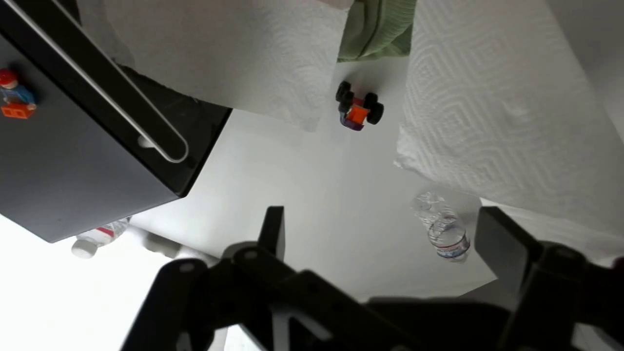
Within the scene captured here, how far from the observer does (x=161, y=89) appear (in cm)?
35.8

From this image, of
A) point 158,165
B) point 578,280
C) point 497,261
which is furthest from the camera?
point 158,165

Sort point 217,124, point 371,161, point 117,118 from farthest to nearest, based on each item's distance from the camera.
point 371,161, point 217,124, point 117,118

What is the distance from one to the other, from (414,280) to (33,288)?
0.800m

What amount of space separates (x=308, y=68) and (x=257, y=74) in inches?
2.47

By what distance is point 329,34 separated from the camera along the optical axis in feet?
1.124

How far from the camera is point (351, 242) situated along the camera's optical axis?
722 millimetres

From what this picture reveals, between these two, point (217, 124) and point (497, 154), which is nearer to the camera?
point (497, 154)

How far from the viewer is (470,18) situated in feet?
0.924

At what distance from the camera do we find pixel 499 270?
0.142 meters

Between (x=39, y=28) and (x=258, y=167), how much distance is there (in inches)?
15.04

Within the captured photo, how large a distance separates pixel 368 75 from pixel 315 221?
1.024 feet

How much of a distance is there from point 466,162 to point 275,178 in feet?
1.229

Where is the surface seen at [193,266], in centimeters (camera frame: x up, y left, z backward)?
(-2.6, 3.6, -10.6)

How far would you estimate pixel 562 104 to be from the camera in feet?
0.871

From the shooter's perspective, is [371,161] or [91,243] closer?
[91,243]

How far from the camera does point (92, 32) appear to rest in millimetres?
293

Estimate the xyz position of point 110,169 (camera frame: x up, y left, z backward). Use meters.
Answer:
(0.007, 0.181, -0.317)

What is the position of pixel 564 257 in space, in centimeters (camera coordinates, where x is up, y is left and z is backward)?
(-2.5, -7.9, -11.4)

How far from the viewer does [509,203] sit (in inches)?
10.52

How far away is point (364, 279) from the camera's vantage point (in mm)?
817

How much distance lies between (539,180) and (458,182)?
0.183 feet
